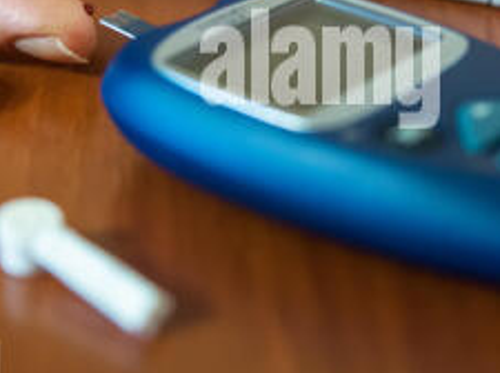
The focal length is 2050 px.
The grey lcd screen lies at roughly 13.9 inches from the camera.
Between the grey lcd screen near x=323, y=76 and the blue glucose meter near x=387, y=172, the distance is 1.1 inches.
